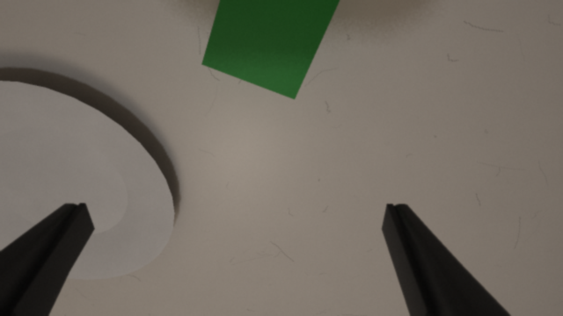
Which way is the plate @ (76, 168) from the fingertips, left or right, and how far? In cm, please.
From here, 14.0 cm left.

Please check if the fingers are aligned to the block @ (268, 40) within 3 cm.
Yes

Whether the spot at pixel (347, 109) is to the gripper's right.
Yes

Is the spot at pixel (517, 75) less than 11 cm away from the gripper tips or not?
No

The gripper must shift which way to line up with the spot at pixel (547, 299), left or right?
Right for the spot at pixel (547, 299).

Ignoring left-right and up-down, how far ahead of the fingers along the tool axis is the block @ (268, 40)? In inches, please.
Something like 4.5 in.

